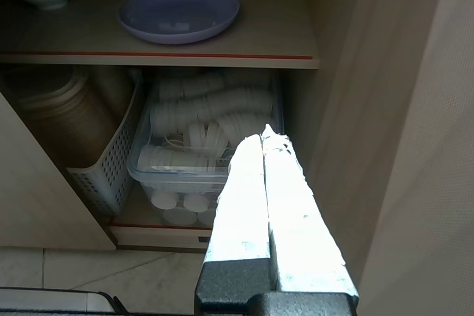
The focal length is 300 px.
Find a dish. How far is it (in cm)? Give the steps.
Position in the image: (179, 14)
Edges: (118, 18), (235, 18)
Size in pixels = 235 - 118 = 117 px
Physical size ≈ 18.6 cm
Distance = focal length · physical size / size in pixels = 300 · 18.6 / 117 = 47.7 cm
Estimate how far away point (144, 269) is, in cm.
73.1
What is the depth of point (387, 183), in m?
0.225
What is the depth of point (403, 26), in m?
0.194
